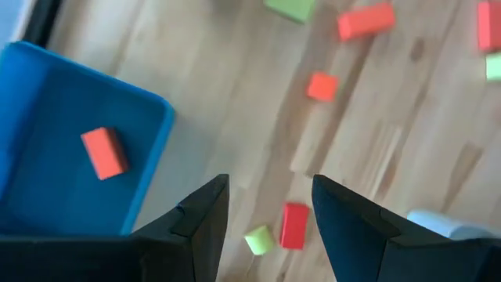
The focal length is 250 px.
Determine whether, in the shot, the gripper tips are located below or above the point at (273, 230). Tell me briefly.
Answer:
In the shot, the gripper tips are above the point at (273, 230).
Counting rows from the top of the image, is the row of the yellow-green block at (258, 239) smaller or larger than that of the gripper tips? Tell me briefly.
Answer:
The row number is larger for the yellow-green block at (258, 239).
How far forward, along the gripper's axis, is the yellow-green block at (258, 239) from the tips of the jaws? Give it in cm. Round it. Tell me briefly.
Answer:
19cm ahead.
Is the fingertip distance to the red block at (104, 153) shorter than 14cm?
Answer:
No
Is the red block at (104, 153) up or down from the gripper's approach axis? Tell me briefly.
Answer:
Move the gripper down.
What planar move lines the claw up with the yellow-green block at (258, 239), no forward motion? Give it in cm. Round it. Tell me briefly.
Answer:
The move is 0cm to the left and 19cm down.
